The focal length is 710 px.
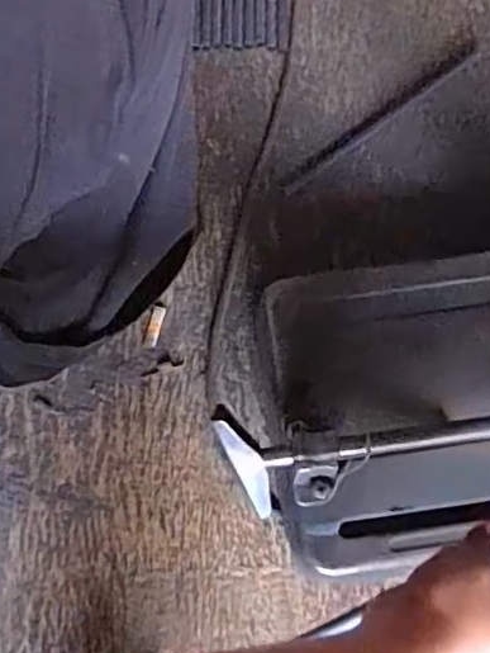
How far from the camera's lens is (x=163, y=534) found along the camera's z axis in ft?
2.064

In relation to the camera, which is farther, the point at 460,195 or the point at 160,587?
the point at 460,195

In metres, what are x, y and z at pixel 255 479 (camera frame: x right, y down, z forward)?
(0.008, 0.118, 0.548)

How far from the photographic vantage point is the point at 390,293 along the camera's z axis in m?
0.635

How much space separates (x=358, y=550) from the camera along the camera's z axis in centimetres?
56.1

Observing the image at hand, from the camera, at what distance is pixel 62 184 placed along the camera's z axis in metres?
0.373

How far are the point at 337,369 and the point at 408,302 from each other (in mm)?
91

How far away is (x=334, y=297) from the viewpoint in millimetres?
633

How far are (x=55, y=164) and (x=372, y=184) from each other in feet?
1.524

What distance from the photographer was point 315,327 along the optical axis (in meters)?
0.621

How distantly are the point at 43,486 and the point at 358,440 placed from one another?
0.291 m

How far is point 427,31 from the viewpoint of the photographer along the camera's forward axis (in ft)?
2.625

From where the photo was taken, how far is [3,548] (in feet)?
2.055

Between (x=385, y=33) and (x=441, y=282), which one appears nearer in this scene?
(x=441, y=282)

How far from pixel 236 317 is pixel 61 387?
0.590 feet

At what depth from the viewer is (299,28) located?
2.628 feet

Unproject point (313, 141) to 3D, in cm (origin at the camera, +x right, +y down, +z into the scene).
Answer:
(7.3, -19.7, 76.3)

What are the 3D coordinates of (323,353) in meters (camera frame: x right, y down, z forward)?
(0.067, 0.023, 0.614)

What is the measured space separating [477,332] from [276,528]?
24.5 cm

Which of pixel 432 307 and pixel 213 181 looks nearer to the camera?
pixel 432 307

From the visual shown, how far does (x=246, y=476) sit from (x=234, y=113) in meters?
0.414
